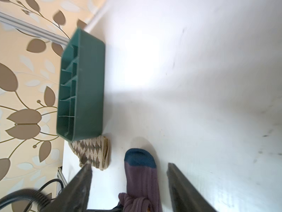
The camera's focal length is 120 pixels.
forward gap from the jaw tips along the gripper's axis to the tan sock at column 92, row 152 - 8.3 inches
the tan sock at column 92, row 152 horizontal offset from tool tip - left: 4.4 inches
